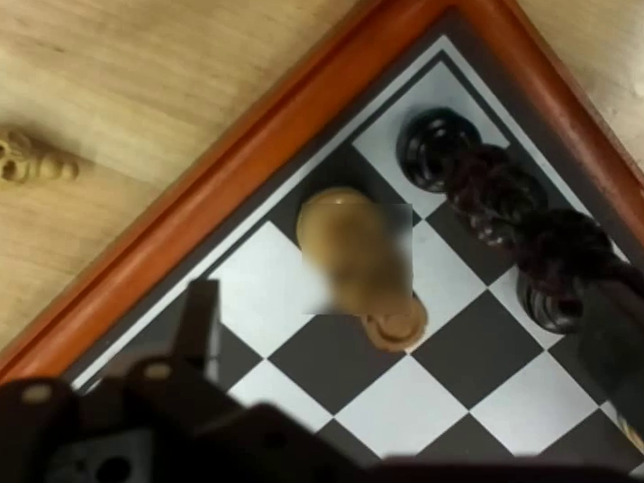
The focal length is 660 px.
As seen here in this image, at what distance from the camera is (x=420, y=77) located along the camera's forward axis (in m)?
0.22

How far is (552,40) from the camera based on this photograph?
0.25 m

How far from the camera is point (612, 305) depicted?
150 mm

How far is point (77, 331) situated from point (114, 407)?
0.14 metres

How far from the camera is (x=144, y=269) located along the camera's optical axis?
23.0 centimetres

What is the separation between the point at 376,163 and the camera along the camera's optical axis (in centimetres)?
23.0

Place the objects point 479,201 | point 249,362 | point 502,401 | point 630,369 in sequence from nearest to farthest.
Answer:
point 630,369 → point 479,201 → point 249,362 → point 502,401

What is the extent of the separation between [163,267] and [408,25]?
117 mm

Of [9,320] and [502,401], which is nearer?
[9,320]

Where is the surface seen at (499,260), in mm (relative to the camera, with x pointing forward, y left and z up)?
(252, -66, -7)

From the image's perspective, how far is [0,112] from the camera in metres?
0.22

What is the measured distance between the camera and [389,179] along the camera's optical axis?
0.764 ft

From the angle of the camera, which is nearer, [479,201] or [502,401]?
[479,201]

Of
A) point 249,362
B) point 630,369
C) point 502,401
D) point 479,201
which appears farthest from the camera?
point 502,401

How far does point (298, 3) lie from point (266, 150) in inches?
2.07

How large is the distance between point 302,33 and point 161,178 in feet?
0.24

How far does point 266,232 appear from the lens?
0.23m

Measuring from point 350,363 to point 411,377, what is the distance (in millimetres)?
26

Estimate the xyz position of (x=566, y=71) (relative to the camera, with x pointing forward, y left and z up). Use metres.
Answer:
(0.241, -0.087, 0.061)

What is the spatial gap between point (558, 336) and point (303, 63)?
0.485ft

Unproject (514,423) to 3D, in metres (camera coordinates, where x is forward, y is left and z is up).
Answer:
(0.281, -0.079, -0.075)

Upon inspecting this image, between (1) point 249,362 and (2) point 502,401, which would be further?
(2) point 502,401

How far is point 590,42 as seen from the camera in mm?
251
